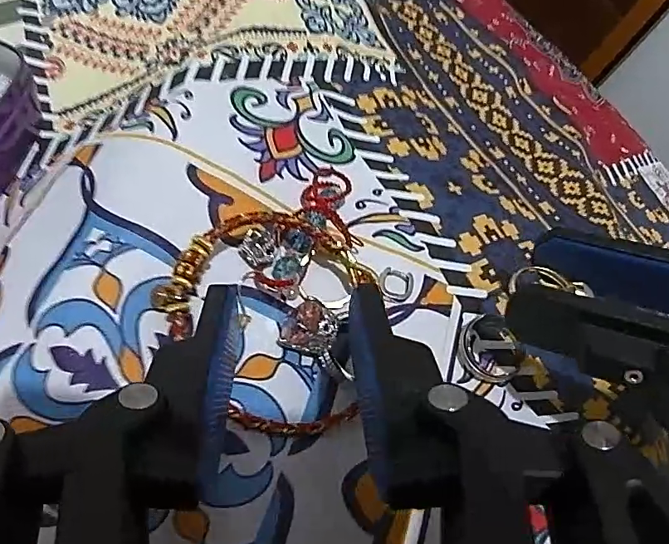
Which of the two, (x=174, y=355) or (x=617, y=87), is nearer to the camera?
(x=174, y=355)

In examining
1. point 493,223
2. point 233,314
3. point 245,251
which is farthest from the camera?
point 493,223

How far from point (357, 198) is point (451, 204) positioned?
36 mm

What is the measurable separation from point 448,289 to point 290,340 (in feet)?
0.175

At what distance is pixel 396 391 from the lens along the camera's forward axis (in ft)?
0.289

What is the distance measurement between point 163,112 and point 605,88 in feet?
4.170

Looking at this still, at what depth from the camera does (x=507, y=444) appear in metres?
0.073

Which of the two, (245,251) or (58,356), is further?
(245,251)

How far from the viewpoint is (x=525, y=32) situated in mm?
302

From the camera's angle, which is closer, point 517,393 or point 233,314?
point 233,314

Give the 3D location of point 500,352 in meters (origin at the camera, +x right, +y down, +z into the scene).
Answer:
(0.051, 0.026, 0.151)

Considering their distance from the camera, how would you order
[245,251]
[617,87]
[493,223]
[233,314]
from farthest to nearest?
[617,87] > [493,223] > [245,251] > [233,314]

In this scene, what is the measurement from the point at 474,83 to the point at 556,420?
0.616 ft

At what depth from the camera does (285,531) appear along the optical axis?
10.6 cm

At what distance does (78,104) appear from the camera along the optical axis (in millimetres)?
172

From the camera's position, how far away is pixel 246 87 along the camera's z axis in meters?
0.174

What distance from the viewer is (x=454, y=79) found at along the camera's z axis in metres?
0.248

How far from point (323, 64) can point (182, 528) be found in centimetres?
17.4

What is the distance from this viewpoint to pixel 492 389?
0.469 feet

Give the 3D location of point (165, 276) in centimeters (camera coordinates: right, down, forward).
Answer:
(-4.4, 0.2, 13.1)

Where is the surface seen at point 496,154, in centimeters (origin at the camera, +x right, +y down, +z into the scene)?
(7.5, -5.2, 22.2)

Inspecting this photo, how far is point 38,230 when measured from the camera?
0.135m

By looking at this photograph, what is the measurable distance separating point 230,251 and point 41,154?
0.087 meters
